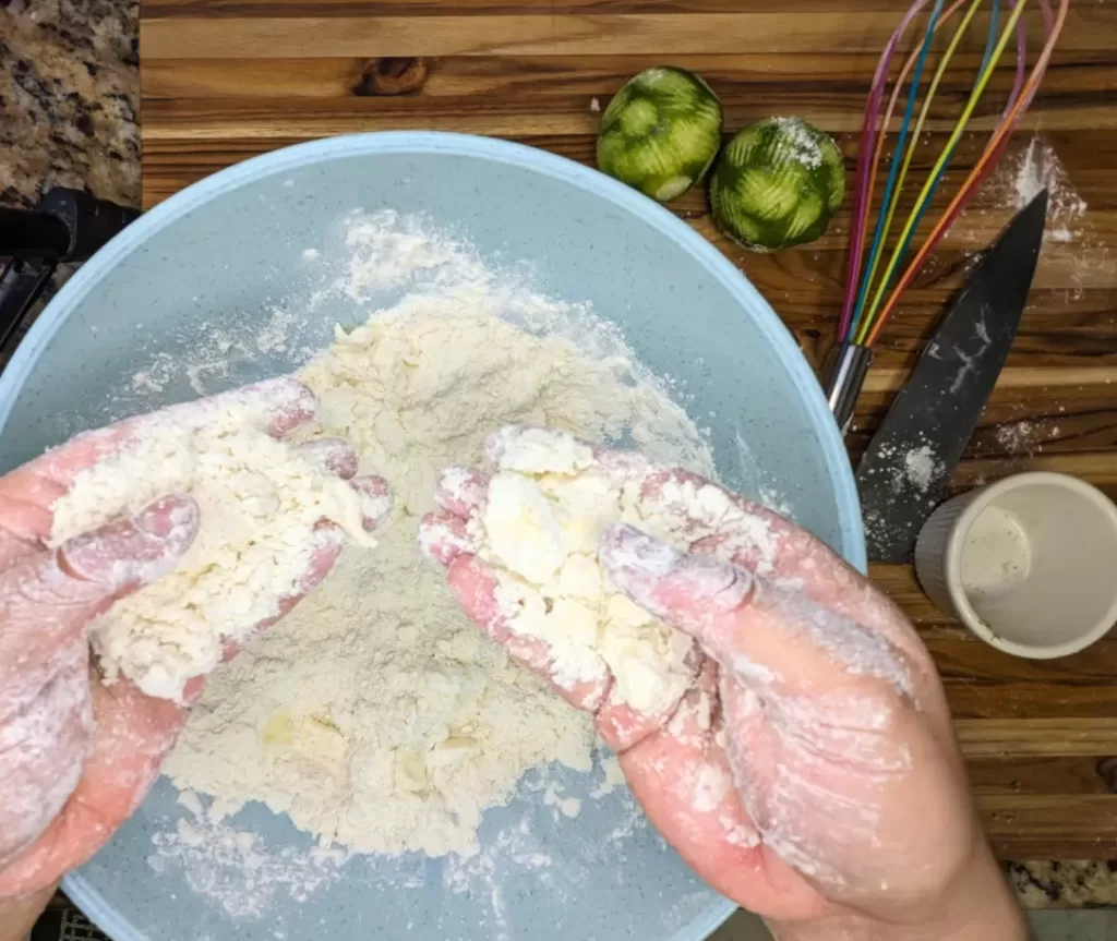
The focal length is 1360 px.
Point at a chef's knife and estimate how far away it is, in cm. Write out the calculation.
Pixel: (947, 390)
Edge pixels: (871, 558), (1044, 190)
Span in pixels = √((1044 − 871)² + (558 − 190)²) = 407 px
Actual span ≈ 15.5 cm
Distance from the camera = focal length × actual span ÷ span in pixels = 1360 × 15.5 ÷ 407 = 51.8 cm
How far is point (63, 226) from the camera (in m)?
0.51
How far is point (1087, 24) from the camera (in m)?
0.53
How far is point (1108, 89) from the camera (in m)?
0.53
